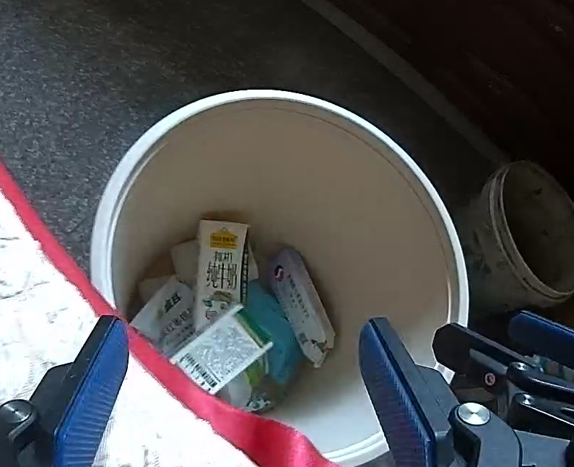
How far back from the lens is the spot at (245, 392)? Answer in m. Somewhere near 0.440 meters.
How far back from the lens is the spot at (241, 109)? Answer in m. Somewhere near 0.316 meters.
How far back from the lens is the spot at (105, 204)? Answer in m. Somewhere near 0.248 meters.
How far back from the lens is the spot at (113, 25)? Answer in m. Somewhere near 0.878 meters.
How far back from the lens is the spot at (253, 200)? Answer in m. Somewhere near 0.435 meters.
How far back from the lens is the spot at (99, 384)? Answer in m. Somewhere near 0.092 meters.
